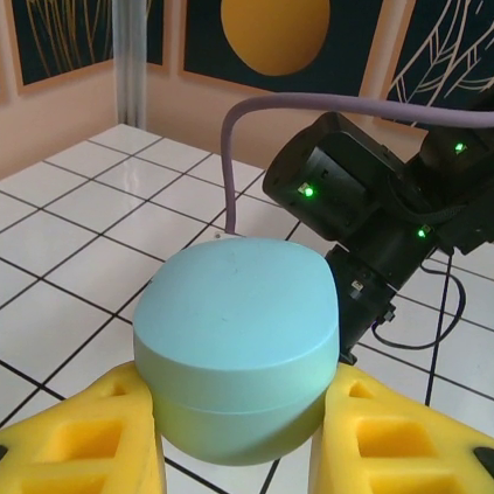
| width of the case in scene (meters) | 0.04 |
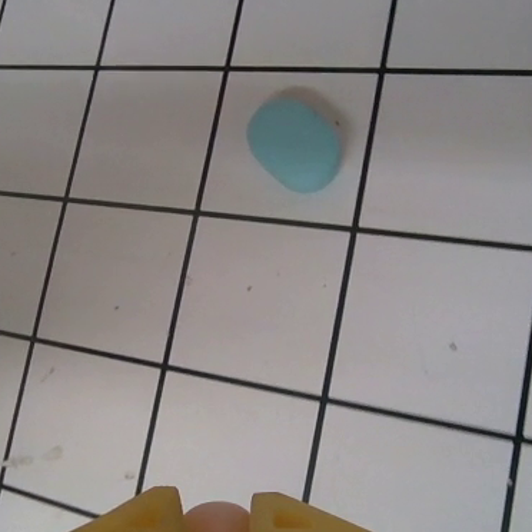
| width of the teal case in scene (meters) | 0.06 |
